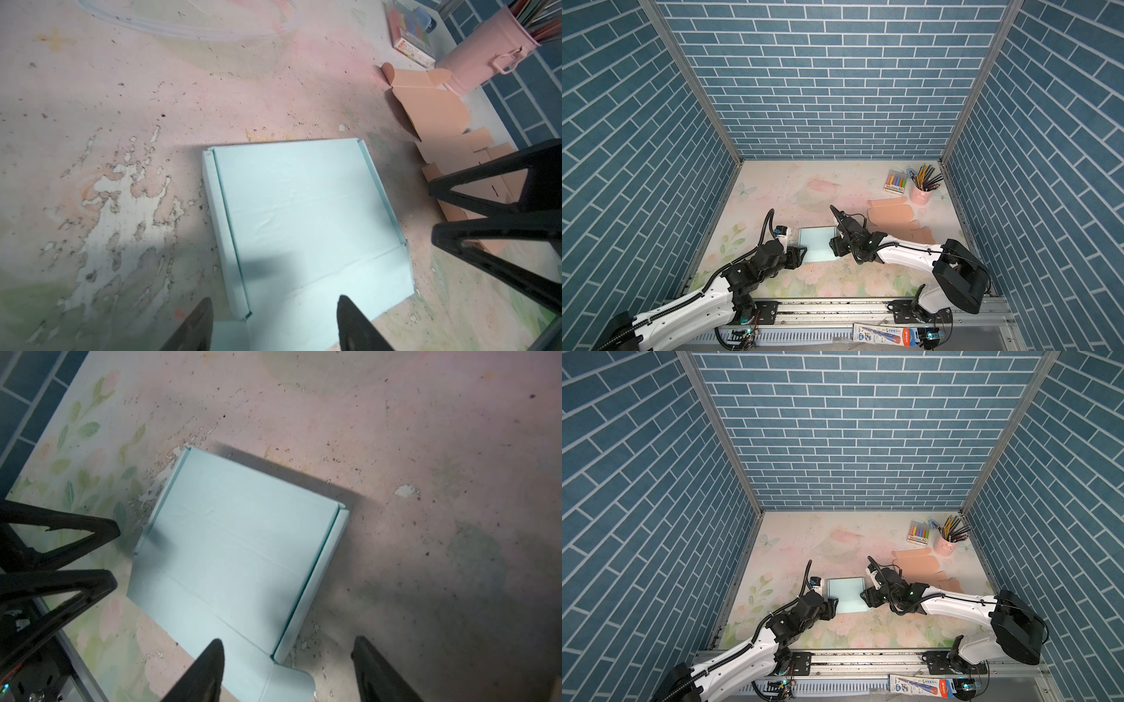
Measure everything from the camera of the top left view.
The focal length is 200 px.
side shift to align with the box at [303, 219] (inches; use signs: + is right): +1
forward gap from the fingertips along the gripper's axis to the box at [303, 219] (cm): 6
